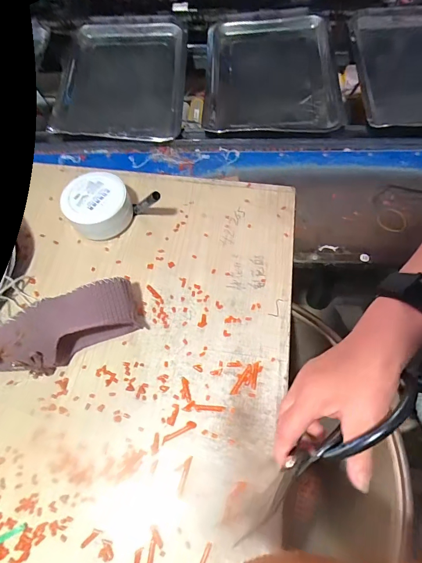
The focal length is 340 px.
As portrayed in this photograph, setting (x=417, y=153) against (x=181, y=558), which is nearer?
(x=181, y=558)

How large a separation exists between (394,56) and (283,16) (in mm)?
311

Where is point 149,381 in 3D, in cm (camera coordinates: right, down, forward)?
(-8.4, 13.6, 46.4)

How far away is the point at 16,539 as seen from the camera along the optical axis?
391 millimetres

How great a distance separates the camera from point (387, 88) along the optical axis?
1018 mm

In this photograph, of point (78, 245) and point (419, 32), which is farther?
point (419, 32)

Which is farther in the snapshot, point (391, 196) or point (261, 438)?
point (391, 196)

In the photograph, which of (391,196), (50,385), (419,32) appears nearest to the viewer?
(50,385)

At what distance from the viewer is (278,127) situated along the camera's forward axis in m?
0.64

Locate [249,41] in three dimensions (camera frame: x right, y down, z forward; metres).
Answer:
(0.094, -0.582, 0.822)

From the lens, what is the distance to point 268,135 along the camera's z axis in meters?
0.65

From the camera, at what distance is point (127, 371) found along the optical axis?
470 mm

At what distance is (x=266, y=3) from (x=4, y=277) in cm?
100.4

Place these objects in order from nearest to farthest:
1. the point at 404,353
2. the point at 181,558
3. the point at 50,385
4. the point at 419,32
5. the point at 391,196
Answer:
the point at 404,353
the point at 181,558
the point at 50,385
the point at 391,196
the point at 419,32

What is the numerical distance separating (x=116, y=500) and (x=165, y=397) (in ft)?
0.42

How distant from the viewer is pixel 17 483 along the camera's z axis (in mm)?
415

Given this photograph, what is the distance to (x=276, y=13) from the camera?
0.84 metres

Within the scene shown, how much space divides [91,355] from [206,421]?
0.19 metres

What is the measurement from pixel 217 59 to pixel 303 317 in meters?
0.68

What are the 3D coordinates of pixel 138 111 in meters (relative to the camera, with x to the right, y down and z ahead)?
(-0.172, -0.401, 0.799)

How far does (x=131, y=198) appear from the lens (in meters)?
0.61

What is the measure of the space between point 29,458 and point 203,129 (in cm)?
61.9

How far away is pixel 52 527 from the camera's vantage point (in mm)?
395
